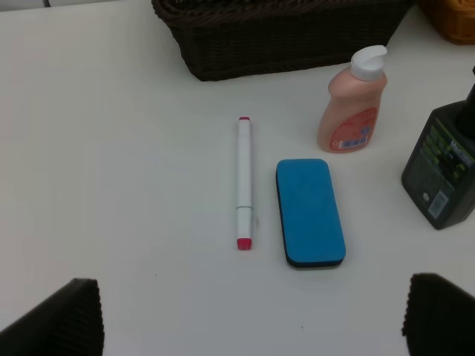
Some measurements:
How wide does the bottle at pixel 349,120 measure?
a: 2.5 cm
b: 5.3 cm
b
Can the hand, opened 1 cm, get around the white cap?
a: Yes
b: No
b
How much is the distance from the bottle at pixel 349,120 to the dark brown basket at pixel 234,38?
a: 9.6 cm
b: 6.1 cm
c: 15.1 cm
c
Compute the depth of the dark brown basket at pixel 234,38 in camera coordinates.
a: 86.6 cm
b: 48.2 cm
b
